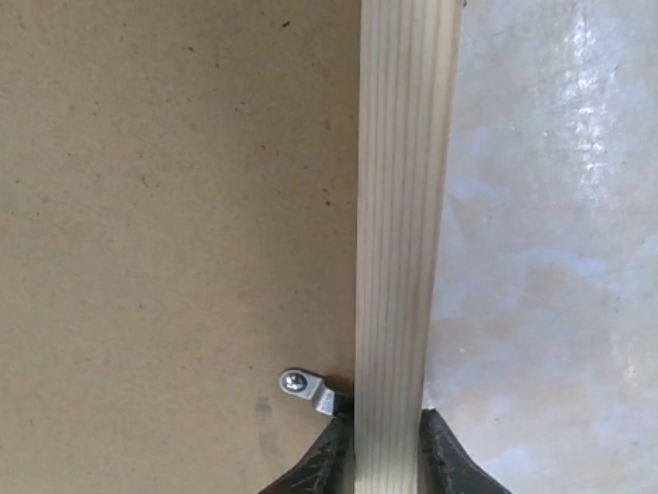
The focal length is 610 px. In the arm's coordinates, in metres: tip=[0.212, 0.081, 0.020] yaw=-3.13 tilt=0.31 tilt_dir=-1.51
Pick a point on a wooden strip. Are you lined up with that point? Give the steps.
Wooden strip: at (408, 23)
Going straight down, the gripper lands at: (386, 421)
Error right in the picture ~ 0.005 m
Error up in the picture ~ 0.087 m
Picture right, in the arm's axes = (cos(yaw), sin(yaw)) = (cos(-3.13), sin(-3.13)) = (-1.000, -0.012)
Picture up, in the arm's axes = (-sin(yaw), cos(yaw)) = (0.012, -1.000)
Move = error right * picture right + error up * picture up = 0.005 * (-1.000, -0.012) + 0.087 * (0.012, -1.000) = (-0.004, -0.087) m
Goal = tip + move = (0.212, 0.081) + (-0.004, -0.087) = (0.208, -0.006) m
Length of the move = sqrt((-0.004)**2 + (-0.087)**2) = 0.087 m
Lined up (within 0.02 m)? 0.087 >= 0.02, so no
